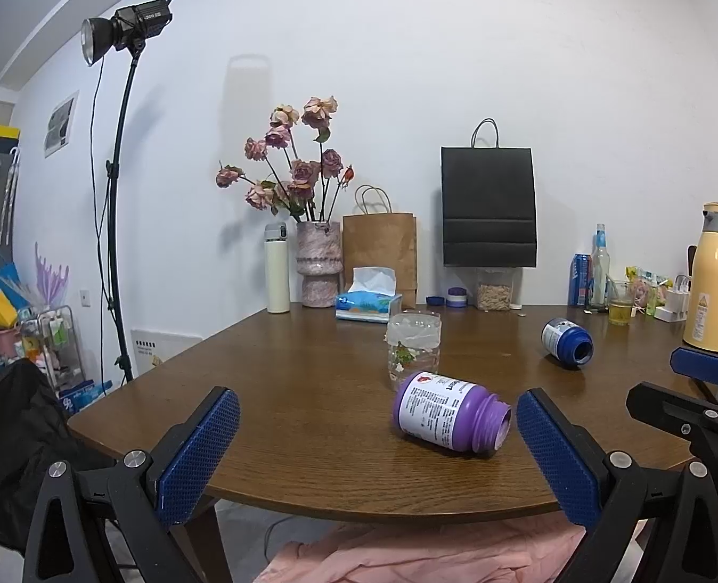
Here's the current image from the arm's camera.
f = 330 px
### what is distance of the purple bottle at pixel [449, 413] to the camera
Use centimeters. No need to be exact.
25 cm

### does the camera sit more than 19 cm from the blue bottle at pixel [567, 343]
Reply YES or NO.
YES

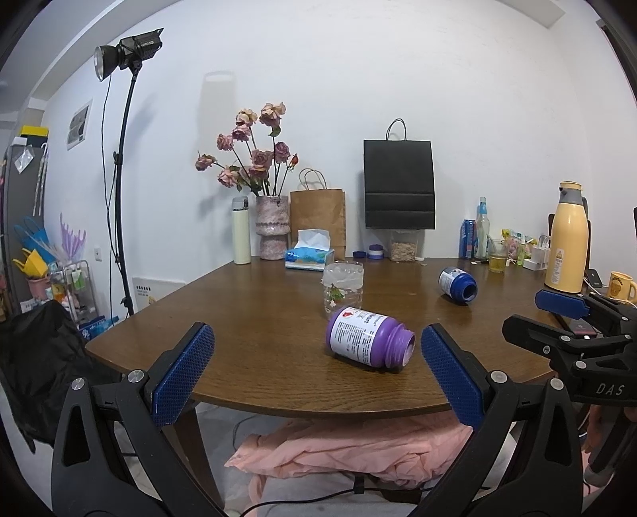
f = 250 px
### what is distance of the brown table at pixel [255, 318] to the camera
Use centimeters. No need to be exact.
41 cm

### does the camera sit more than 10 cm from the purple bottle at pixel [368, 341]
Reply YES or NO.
YES

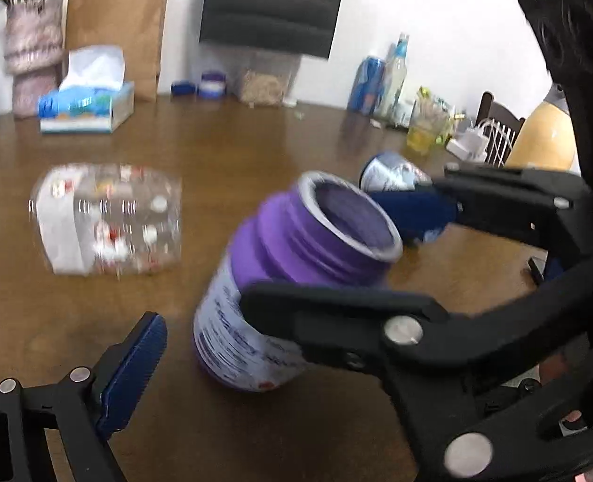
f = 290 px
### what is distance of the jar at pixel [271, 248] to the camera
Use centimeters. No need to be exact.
9 cm

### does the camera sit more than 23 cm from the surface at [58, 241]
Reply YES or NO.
NO

